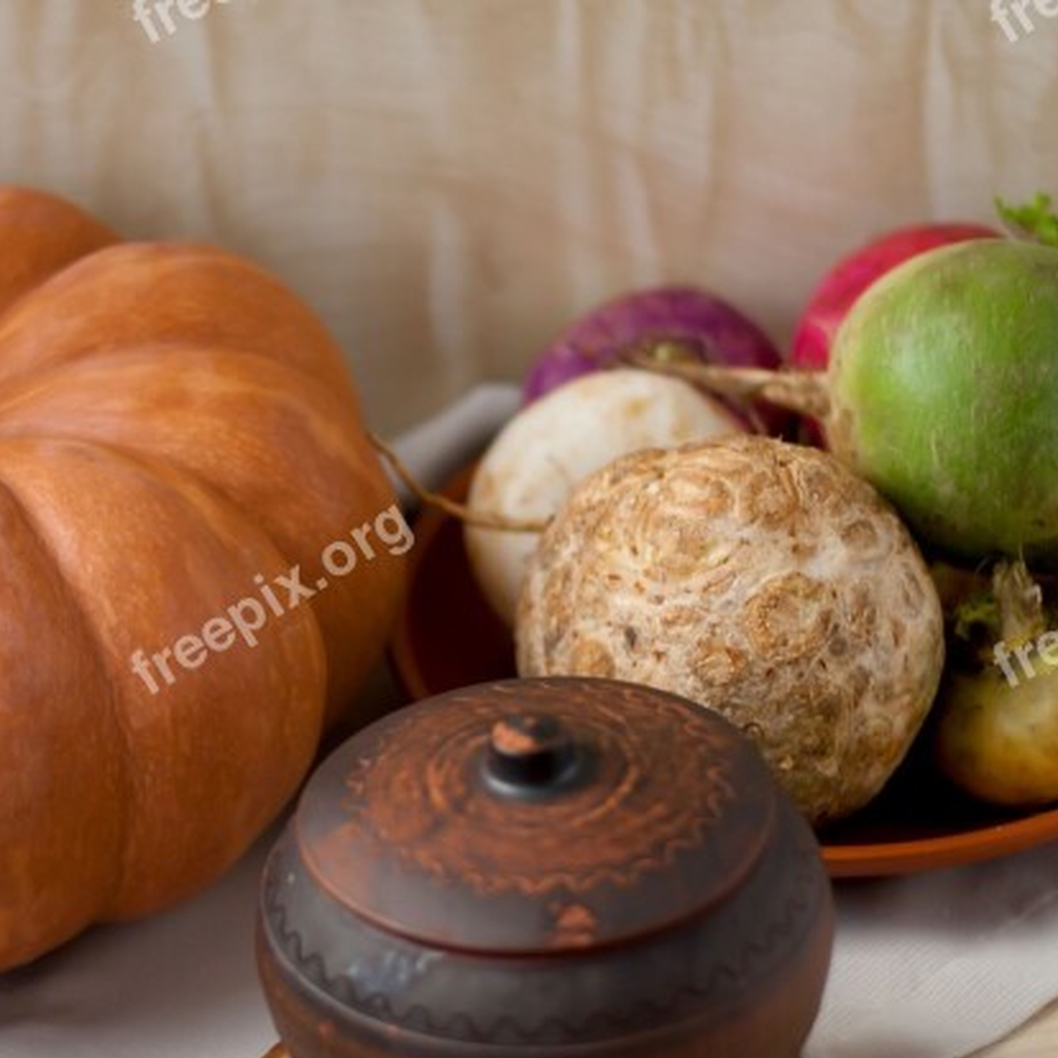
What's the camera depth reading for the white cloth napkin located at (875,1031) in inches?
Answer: 35.5
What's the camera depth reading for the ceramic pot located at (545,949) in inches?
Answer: 29.7
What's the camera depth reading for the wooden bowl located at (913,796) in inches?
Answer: 38.5
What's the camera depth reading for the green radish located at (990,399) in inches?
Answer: 36.1
